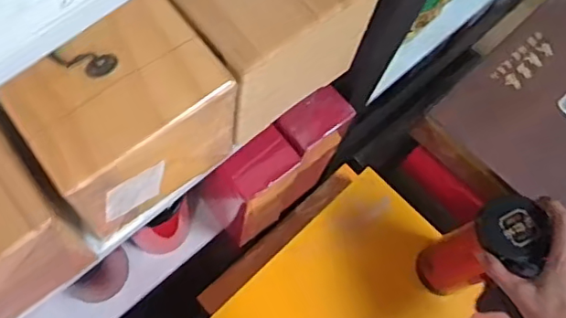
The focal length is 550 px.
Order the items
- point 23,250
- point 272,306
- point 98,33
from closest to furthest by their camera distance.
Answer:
point 23,250
point 98,33
point 272,306

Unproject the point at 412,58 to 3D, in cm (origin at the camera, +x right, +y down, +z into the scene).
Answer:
(25.7, -20.5, 114.7)

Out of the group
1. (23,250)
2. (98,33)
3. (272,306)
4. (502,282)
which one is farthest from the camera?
(272,306)

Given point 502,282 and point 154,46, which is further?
point 502,282

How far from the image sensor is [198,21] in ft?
1.413

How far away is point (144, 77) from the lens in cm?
40.7

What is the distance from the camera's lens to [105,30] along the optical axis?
415 mm

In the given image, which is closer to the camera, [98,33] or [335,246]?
[98,33]

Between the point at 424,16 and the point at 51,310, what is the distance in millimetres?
735

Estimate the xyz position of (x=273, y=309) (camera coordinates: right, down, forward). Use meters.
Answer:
(-0.017, 0.219, 0.827)

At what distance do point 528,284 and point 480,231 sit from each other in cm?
7.4

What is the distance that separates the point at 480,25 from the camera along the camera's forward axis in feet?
4.261

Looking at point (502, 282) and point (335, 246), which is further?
point (335, 246)

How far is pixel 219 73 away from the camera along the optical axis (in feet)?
1.368

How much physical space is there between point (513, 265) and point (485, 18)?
823 millimetres

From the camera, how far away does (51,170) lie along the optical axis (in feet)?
1.234

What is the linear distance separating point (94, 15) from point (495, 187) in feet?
2.398

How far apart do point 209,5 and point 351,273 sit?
546mm

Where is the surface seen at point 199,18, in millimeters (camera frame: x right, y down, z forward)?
(-68, -113, 431)

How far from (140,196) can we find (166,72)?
0.387 feet

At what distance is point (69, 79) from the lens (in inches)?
15.64

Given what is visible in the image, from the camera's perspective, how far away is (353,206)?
0.891 meters

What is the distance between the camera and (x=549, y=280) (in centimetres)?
62.7
